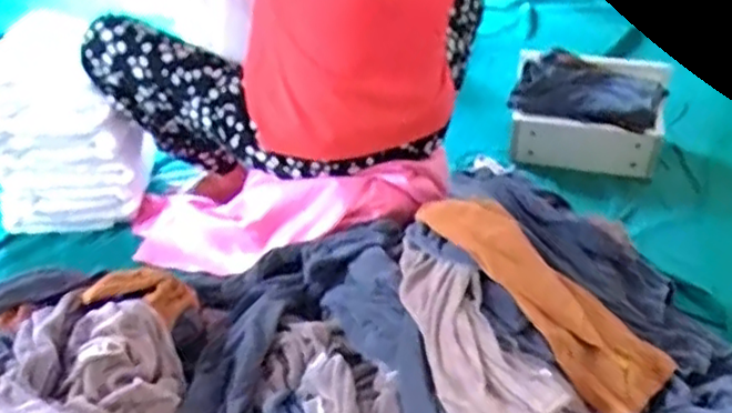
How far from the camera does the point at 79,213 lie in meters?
1.435

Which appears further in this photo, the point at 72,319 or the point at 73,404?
the point at 72,319

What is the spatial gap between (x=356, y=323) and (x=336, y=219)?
0.232 meters

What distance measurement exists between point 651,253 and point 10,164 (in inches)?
47.55

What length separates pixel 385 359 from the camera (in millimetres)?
976

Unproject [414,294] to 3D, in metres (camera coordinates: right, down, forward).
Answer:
(0.065, 0.118, 1.012)

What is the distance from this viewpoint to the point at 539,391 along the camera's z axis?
861 millimetres

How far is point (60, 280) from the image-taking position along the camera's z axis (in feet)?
3.749

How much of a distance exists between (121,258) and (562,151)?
1002 mm

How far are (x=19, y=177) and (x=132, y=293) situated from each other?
435 millimetres

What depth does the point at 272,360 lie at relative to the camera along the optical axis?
40.64 inches

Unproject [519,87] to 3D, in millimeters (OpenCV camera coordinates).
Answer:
(359, -279, 1761)

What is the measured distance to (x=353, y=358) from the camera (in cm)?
102.7

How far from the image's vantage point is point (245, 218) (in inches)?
52.23

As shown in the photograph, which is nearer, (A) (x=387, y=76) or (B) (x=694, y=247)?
(A) (x=387, y=76)

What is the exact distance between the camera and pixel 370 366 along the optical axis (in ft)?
3.280

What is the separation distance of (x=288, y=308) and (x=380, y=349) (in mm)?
193

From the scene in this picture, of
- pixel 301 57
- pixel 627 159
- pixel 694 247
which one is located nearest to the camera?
pixel 301 57

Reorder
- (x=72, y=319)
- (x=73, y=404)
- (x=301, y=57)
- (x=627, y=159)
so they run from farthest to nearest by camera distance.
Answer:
(x=627, y=159) > (x=301, y=57) > (x=72, y=319) > (x=73, y=404)

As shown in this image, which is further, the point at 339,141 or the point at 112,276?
the point at 339,141

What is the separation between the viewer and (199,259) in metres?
1.362

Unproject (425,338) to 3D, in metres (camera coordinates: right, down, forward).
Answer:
(0.075, 0.166, 0.952)

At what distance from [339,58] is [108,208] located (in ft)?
1.884
